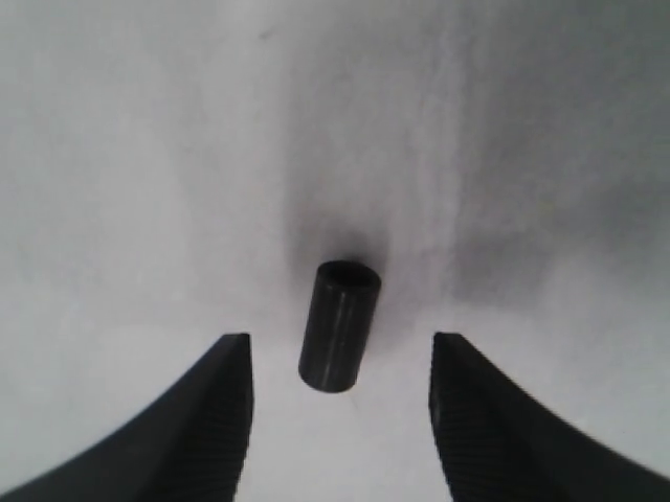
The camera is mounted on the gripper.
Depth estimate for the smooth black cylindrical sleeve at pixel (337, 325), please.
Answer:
0.138 m
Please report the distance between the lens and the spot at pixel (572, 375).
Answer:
0.159 m
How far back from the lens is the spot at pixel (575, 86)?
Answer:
0.127 m
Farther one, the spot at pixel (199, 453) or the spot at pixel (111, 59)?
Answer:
the spot at pixel (111, 59)
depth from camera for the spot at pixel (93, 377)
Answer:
0.185 m
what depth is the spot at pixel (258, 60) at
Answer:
0.135 m
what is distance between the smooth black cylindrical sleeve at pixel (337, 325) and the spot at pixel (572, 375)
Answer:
0.077 m
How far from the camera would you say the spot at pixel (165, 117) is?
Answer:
0.144 m
